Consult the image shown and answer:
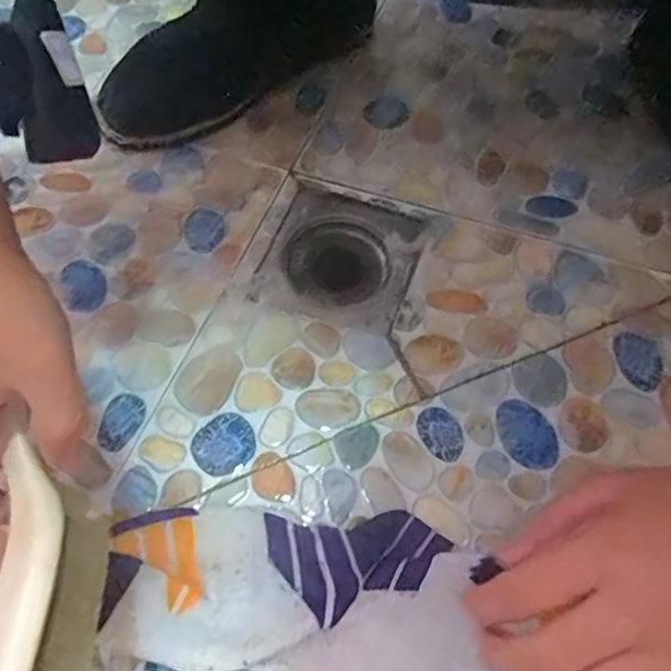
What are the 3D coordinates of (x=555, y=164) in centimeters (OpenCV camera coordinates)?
(16.6, -12.9, 47.8)

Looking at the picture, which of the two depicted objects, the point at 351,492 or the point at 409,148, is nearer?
the point at 351,492

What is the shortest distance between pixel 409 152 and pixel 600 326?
191mm

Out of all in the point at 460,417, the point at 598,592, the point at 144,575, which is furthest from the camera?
the point at 460,417

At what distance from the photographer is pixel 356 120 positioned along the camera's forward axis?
506 millimetres

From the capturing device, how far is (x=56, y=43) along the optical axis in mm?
279

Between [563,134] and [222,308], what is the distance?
0.299 m

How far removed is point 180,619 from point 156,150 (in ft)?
1.099

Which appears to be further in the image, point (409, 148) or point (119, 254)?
point (409, 148)

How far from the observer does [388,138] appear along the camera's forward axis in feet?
1.614

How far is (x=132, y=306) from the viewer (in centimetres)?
41.3

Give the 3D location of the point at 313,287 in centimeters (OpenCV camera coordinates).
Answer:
(-1.5, -3.2, 42.6)

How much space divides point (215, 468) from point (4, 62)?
22.3 centimetres

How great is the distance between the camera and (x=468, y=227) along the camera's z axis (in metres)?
0.447

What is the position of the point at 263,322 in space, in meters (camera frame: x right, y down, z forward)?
(-0.046, -0.008, 0.406)

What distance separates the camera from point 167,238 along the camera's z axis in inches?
17.45

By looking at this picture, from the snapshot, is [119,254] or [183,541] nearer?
[183,541]

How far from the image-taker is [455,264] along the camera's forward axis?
1.412ft

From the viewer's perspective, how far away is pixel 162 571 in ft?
1.047

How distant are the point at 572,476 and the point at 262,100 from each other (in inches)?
14.06

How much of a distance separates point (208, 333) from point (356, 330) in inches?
3.72

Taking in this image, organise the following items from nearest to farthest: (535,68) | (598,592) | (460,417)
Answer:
(598,592) < (460,417) < (535,68)

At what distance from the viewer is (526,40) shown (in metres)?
0.543
